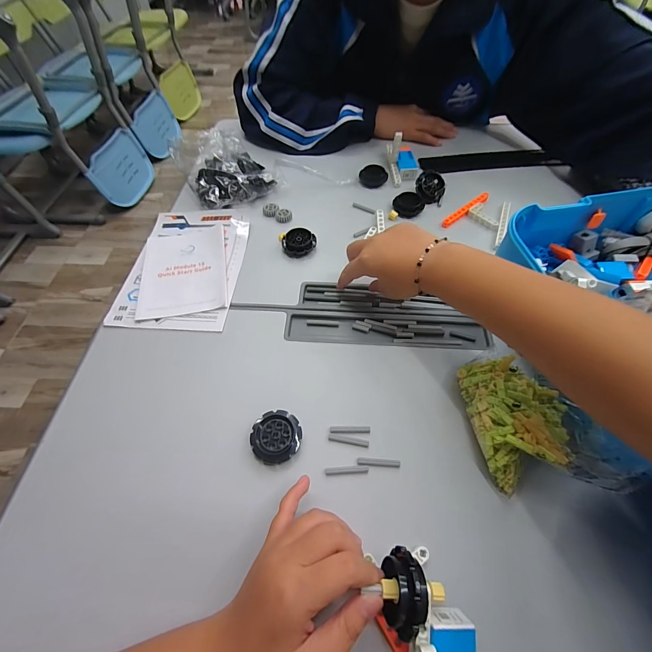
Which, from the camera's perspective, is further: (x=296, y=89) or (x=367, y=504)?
(x=296, y=89)

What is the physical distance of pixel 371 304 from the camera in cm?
40.5

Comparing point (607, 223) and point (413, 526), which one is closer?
point (413, 526)

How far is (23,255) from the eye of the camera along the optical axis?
1.234m

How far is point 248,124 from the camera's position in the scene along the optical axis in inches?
23.89

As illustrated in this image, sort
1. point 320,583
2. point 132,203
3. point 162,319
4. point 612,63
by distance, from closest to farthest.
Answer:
1. point 320,583
2. point 162,319
3. point 612,63
4. point 132,203

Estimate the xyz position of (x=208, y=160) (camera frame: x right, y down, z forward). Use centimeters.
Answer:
(-19.8, -27.8, 54.2)

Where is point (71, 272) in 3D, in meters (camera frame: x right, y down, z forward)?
(-0.970, -0.205, 1.230)

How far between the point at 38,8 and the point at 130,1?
373mm

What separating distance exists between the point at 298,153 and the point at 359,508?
585 millimetres

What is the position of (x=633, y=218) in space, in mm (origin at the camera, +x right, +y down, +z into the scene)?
(385, -135, 404)

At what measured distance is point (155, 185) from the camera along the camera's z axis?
1.471 meters

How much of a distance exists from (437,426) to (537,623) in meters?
0.155

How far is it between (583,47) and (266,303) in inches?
22.92

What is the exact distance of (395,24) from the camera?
0.521m

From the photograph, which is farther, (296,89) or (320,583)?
(296,89)

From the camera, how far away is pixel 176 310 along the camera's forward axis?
0.401 m

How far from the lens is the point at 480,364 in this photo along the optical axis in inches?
12.86

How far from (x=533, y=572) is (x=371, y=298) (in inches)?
11.68

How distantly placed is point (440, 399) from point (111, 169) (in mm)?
1541

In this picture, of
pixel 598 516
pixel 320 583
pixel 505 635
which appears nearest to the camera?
pixel 320 583

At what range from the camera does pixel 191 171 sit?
529mm

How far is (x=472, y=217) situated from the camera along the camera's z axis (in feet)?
1.617
